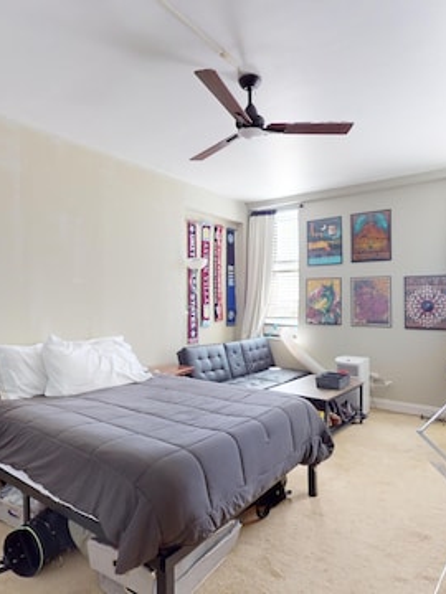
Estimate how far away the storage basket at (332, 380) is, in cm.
432.4
